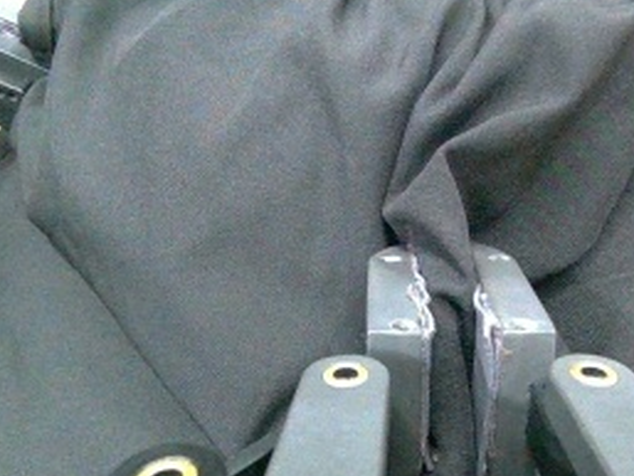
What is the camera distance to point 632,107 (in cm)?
9.5

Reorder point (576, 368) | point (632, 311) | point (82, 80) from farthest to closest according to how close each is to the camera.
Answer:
point (82, 80)
point (632, 311)
point (576, 368)

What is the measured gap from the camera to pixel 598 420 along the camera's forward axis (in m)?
0.056

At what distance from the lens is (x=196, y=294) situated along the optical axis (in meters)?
0.108

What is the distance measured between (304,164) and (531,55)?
4.6cm

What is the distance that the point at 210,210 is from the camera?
108mm

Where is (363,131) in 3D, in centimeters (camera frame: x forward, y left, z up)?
(10.1, -0.9, 2.0)

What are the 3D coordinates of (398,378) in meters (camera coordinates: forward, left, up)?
(0.074, -0.012, -0.020)

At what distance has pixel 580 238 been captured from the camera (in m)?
0.098

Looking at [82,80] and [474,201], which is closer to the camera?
[474,201]

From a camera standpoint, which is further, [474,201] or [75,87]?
[75,87]

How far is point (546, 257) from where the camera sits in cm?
9.8

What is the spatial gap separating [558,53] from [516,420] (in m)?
0.065

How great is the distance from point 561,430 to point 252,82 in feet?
0.278

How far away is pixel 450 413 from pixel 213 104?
0.251ft

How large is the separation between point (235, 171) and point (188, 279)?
0.023 metres

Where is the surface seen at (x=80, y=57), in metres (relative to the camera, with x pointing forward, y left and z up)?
(0.156, 0.063, 0.048)

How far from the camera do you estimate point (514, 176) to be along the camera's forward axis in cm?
9.6

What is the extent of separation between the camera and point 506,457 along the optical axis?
2.94 inches

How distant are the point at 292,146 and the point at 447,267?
38 mm

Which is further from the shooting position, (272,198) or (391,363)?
(272,198)

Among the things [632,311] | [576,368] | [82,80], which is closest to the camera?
[576,368]

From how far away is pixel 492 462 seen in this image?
0.075 m
